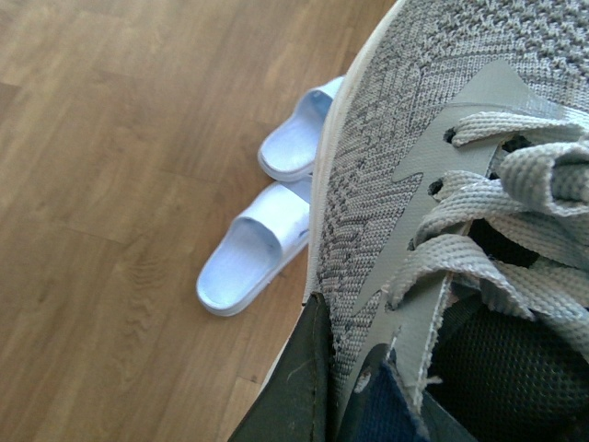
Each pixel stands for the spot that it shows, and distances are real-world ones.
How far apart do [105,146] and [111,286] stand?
239mm

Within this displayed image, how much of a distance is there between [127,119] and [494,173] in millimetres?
659

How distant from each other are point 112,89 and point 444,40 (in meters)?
0.683

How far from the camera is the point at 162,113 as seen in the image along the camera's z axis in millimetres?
620

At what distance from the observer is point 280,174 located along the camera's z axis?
1.710 feet

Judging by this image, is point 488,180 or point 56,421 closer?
point 488,180

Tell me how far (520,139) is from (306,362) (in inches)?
2.55

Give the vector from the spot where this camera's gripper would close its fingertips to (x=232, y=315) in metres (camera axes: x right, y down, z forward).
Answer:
(-0.094, 0.101, 0.400)

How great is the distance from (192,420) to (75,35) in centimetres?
72.6

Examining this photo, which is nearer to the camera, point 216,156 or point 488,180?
point 488,180

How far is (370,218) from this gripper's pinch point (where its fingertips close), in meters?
0.027

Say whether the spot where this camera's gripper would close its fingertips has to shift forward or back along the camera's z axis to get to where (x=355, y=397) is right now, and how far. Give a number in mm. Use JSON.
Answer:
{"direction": "back", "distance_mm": 35}

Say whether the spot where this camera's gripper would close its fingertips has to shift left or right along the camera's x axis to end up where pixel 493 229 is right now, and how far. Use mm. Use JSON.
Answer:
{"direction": "right", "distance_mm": 32}

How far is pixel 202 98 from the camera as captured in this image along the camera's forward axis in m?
0.622

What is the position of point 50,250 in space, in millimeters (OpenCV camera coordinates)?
(-374, 38, 556)

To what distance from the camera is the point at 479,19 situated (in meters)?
0.103

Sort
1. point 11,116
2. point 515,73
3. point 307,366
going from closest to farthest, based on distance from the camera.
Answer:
point 307,366 < point 515,73 < point 11,116

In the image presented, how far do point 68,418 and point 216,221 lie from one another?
323 millimetres

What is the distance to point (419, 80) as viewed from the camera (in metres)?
0.103

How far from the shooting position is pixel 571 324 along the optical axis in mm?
70

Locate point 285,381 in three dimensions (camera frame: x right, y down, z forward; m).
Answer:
(-0.002, 0.028, 0.066)

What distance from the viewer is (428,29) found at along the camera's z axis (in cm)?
11.0

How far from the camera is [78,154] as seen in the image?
1.997 feet

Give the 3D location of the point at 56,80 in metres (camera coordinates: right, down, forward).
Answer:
(-0.439, -0.267, 0.670)

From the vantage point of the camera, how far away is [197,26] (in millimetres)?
686

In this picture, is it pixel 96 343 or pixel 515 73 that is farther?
pixel 96 343

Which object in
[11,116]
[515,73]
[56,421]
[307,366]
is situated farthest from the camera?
[11,116]
